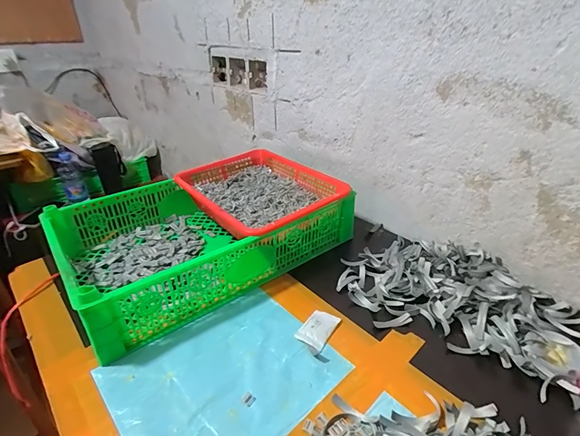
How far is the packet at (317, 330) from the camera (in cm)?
47.7
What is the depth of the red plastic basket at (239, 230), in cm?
67.8
